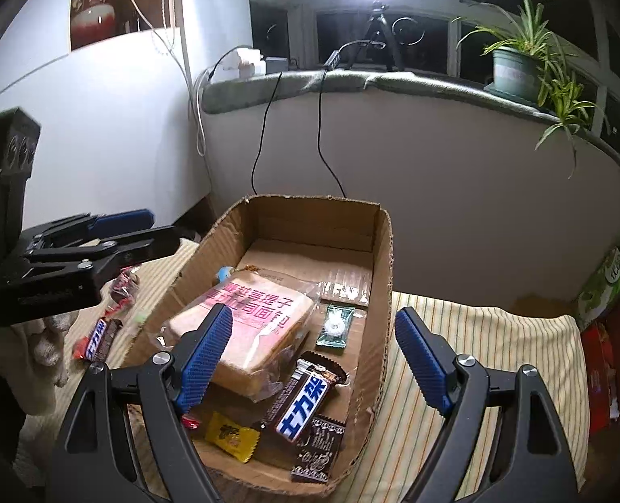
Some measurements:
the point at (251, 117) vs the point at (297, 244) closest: the point at (297, 244)
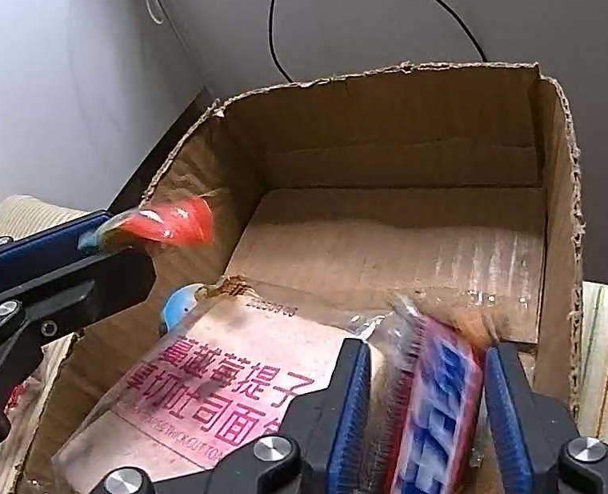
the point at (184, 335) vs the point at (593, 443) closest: the point at (593, 443)
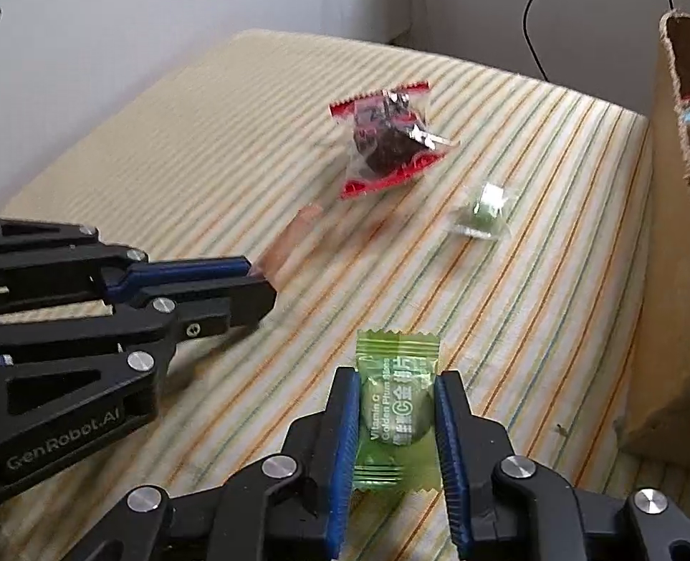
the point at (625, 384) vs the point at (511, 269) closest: the point at (625, 384)
